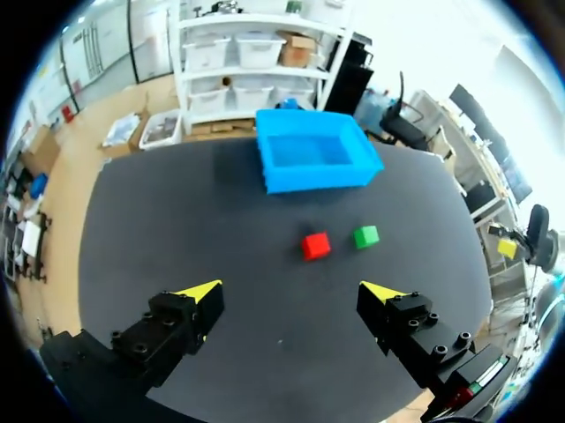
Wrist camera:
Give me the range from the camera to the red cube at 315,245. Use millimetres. 272 millimetres.
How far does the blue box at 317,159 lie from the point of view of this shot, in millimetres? 390 millimetres.
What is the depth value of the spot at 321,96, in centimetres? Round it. 129 centimetres.
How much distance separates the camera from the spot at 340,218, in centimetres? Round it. 34 centimetres.
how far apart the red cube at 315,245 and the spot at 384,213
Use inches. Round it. 8 inches.
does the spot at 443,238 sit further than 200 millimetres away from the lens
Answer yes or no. Yes.
